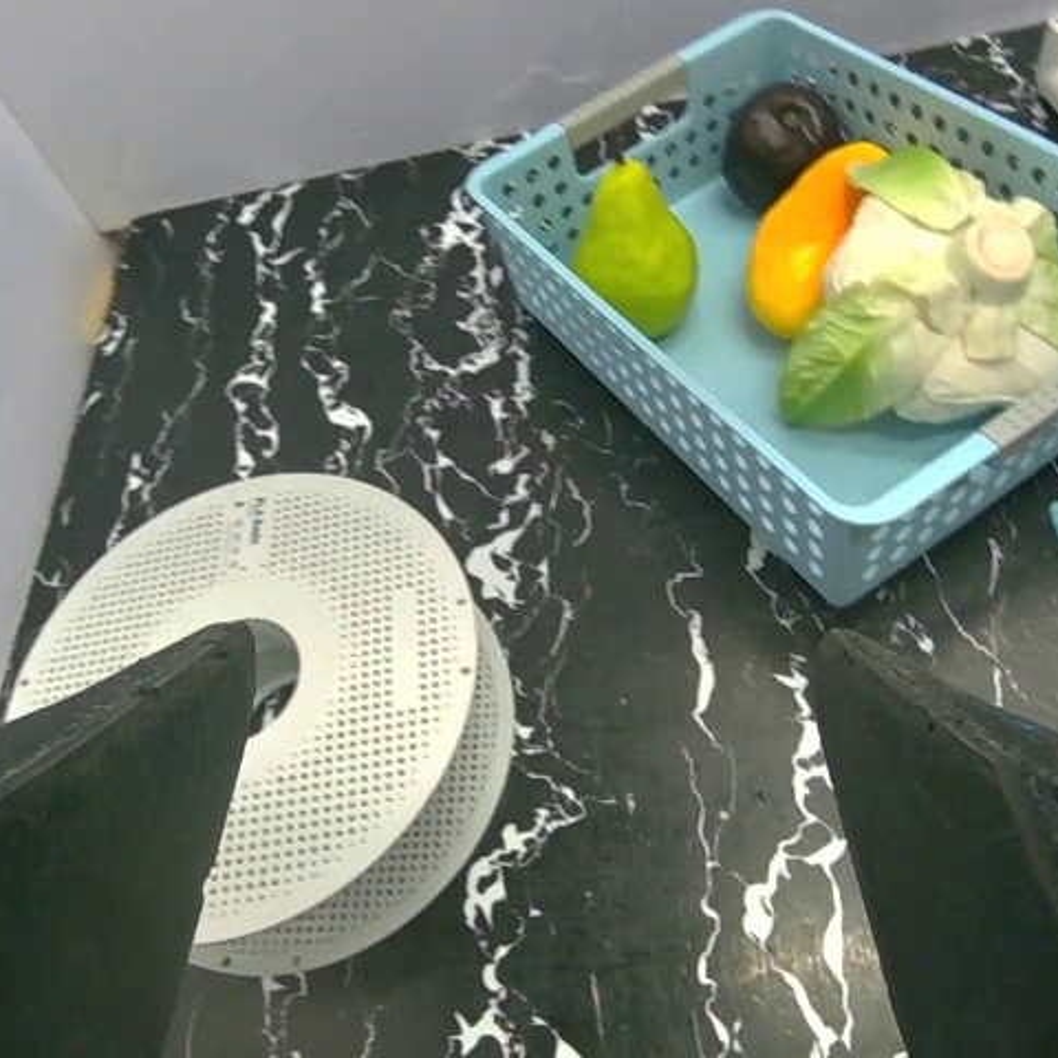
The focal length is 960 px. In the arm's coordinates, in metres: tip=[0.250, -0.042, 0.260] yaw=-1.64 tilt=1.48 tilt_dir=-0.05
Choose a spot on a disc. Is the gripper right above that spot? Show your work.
Disc: at (289, 638)
Going straight down, the gripper lands at: (661, 963)
Error right in the image ≈ -0.137 m
Error up in the image ≈ 0.115 m
Image right, in the arm's axes = (cos(yaw), sin(yaw)) = (cos(-1.64), sin(-1.64)) = (-0.069, -0.998)
Image up, in the arm's axes = (-sin(yaw), cos(yaw)) = (0.998, -0.069)
Move = error right × image right + error up × image up = -0.137 × (-0.069, -0.998) + 0.115 × (0.998, -0.069) = (0.124, 0.129) m
New position = tip + move = (0.250, -0.042) + (0.124, 0.129) = (0.374, 0.087) m
Distance to move = √(0.124² + 0.129²) = 0.179 m
Lined up (within 0.02 m)? 0.179 ≥ 0.02, so no
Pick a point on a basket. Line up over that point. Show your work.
Basket: at (951, 474)
Going straight down, the gripper lands at: (661, 963)
Error right in the image ≈ 0.120 m
Error up in the image ≈ 0.141 m
Image right, in the arm's axes = (cos(yaw), sin(yaw)) = (cos(-1.64), sin(-1.64)) = (-0.069, -0.998)
Image up, in the arm's axes = (-sin(yaw), cos(yaw)) = (0.998, -0.069)
Move = error right × image right + error up × image up = 0.120 × (-0.069, -0.998) + 0.141 × (0.998, -0.069) = (0.132, -0.129) m
New position = tip + move = (0.250, -0.042) + (0.132, -0.129) = (0.382, -0.171) m
Distance to move = √(0.132² + (-0.129)²) = 0.185 m
Lined up to begin with (within 0.02 m)? 0.185 ≥ 0.02, so no
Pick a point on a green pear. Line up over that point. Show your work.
Green pear: at (638, 247)
Going straight down, the gripper lands at: (661, 963)
Error right in the image ≈ 0.015 m (measured parallel to the ground, though from here the point appears left of the landing spot)
Error up in the image ≈ 0.315 m
Image right, in the arm's axes = (cos(yaw), sin(yaw)) = (cos(-1.64), sin(-1.64)) = (-0.069, -0.998)
Image up, in the arm's axes = (-sin(yaw), cos(yaw)) = (0.998, -0.069)
Move = error right × image right + error up × image up = 0.015 × (-0.069, -0.998) + 0.315 × (0.998, -0.069) = (0.313, -0.037) m
New position = tip + move = (0.250, -0.042) + (0.313, -0.037) = (0.563, -0.079) m
Distance to move = √(0.313² + (-0.037)²) = 0.315 m
Lined up to begin with (within 0.02 m)? 0.315 ≥ 0.02, so no
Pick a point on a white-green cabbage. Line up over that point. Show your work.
White-green cabbage: at (951, 287)
Going straight down, the gripper lands at: (661, 963)
Error right in the image ≈ 0.145 m
Error up in the image ≈ 0.243 m
Image right, in the arm's axes = (cos(yaw), sin(yaw)) = (cos(-1.64), sin(-1.64)) = (-0.069, -0.998)
Image up, in the arm's axes = (-sin(yaw), cos(yaw)) = (0.998, -0.069)
Move = error right × image right + error up × image up = 0.145 × (-0.069, -0.998) + 0.243 × (0.998, -0.069) = (0.233, -0.161) m
New position = tip + move = (0.250, -0.042) + (0.233, -0.161) = (0.483, -0.203) m
Distance to move = √(0.233² + (-0.161)²) = 0.283 m
Lined up to begin with (within 0.02 m)? 0.283 ≥ 0.02, so no
